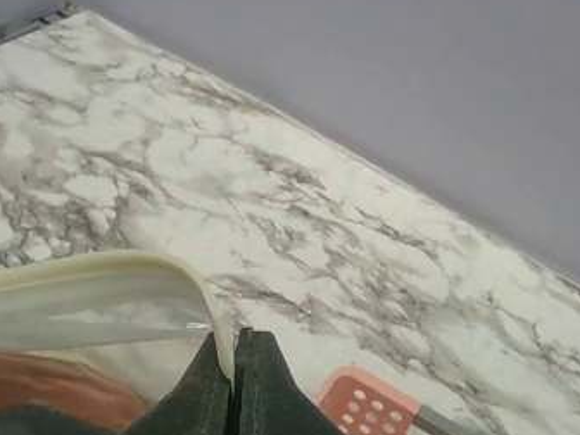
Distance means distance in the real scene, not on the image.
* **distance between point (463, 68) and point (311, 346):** 31.9 cm
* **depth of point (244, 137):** 79.5 cm
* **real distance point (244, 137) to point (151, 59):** 18.3 cm
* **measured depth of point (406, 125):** 76.0 cm
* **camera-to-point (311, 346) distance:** 59.5 cm
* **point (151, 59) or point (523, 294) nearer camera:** point (523, 294)
